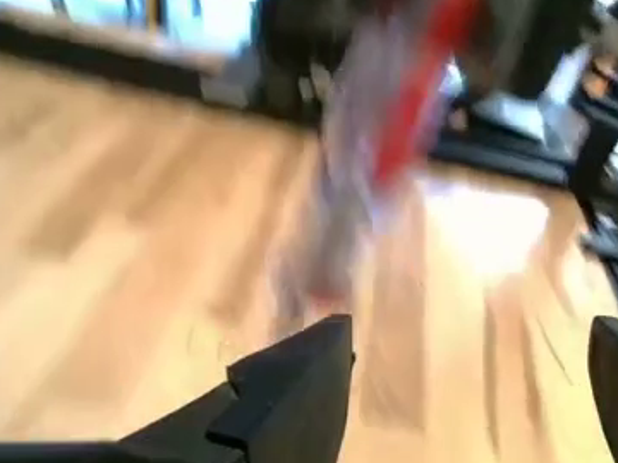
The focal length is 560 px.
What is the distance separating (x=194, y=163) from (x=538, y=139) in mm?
417

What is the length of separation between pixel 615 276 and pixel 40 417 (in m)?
0.488

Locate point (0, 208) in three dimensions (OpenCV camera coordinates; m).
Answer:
(-0.227, -0.017, 0.459)

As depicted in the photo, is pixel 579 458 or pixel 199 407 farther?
pixel 579 458

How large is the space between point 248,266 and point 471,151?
32.0 centimetres

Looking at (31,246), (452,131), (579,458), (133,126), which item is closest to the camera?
(579,458)

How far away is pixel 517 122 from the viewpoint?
690mm

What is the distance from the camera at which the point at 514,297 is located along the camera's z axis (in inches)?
18.20

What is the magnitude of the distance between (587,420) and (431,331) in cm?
13.0

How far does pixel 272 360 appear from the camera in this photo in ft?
0.276

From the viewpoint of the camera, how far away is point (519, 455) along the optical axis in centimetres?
33.8

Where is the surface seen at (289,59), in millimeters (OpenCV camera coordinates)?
(-18, -184, 611)

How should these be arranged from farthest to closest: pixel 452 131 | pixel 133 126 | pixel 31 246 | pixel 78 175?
pixel 452 131 > pixel 133 126 > pixel 78 175 > pixel 31 246

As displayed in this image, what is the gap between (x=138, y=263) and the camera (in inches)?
16.99

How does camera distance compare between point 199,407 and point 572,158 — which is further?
point 572,158

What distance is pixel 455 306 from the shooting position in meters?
0.444

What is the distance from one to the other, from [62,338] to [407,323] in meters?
0.231

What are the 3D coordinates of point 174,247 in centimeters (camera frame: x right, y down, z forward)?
(-10.1, 1.3, 45.2)

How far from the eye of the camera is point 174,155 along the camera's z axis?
1.830 ft

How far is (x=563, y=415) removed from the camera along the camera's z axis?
36.8 centimetres

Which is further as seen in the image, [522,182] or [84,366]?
[522,182]

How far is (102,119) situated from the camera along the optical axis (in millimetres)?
588

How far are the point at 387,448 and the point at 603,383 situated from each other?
26.5 cm
